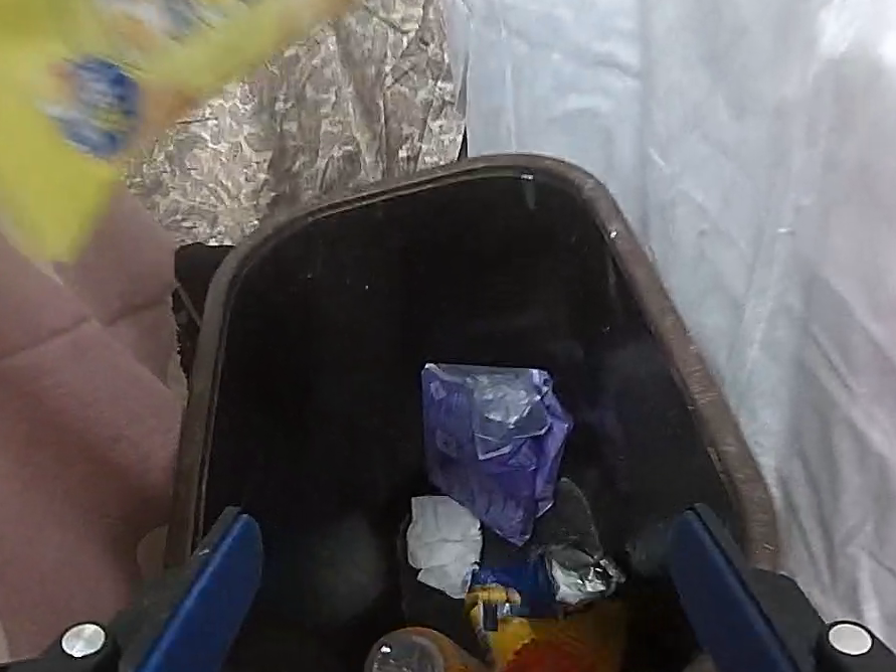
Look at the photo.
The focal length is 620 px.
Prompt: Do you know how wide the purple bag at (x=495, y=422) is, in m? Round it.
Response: 0.10

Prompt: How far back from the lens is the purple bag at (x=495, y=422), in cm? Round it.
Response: 42

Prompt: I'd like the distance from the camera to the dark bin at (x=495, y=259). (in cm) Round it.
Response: 38

